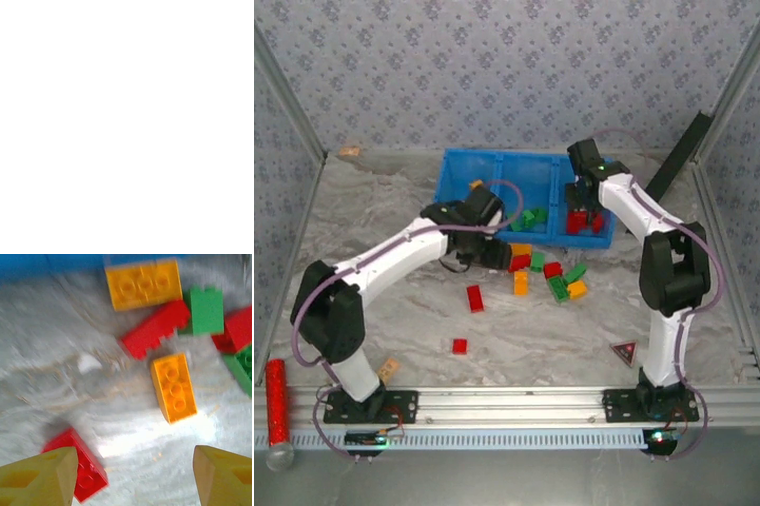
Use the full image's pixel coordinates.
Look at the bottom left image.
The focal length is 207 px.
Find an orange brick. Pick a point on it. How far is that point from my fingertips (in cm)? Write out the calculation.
Where the fingertips would meet: pixel (134, 457), depth ≈ 9.3 cm
Orange brick: pixel (173, 387), depth ≈ 20.0 cm
Forward = object depth − fingertip depth = 20.0 − 9.3 = 10.7 cm
Right of the fingertips ≈ 4.0 cm
Down from the fingertips ≈ -2.7 cm
Distance = √(forward² + right² + down²) = √(10.7² + 4.0² + (-2.7)²) = 11.7 cm
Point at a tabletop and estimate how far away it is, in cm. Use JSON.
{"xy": [25, 374], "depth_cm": 18.6}
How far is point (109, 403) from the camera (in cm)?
20.8
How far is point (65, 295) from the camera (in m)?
0.184
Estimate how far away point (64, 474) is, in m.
0.078
